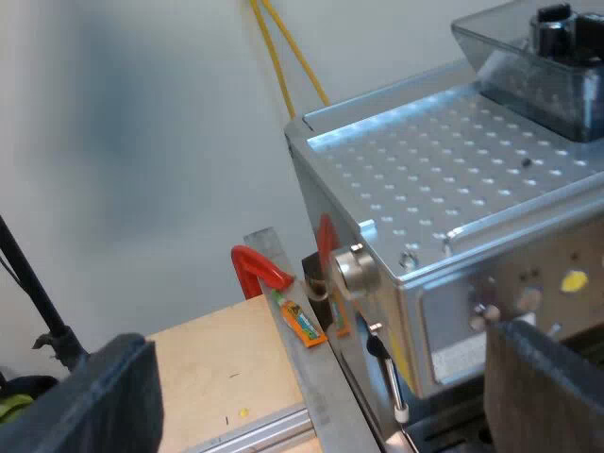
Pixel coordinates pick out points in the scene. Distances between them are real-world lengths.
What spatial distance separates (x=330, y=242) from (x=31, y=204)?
40.02 inches

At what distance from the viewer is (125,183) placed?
130.2 cm

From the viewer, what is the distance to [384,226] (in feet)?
1.19

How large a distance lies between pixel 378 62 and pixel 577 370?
1.24 m

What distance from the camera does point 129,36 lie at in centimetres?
114.1

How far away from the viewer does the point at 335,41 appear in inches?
47.95

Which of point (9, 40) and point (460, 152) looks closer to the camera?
point (460, 152)

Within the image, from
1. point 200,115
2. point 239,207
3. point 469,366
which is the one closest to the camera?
point 469,366

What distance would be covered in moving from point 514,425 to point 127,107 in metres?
1.23

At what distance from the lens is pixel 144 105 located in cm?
122.0

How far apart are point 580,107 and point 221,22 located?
36.69 inches

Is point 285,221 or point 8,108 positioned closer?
point 8,108

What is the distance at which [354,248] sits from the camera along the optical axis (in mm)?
375

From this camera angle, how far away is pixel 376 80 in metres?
1.28

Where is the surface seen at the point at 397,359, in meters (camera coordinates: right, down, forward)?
(0.058, 0.077, 0.374)

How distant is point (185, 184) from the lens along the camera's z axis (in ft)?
4.36

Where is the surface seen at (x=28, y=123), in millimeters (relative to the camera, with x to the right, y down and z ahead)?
(-579, -243, 1191)
